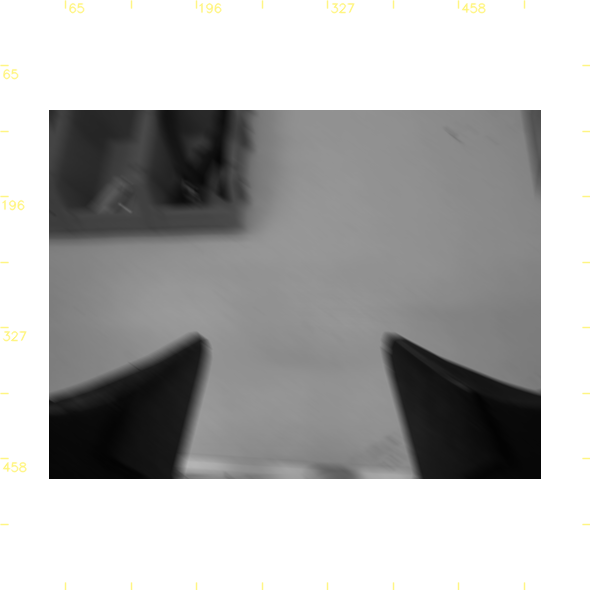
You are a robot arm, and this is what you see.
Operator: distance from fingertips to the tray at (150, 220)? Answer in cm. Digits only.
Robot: 33.2
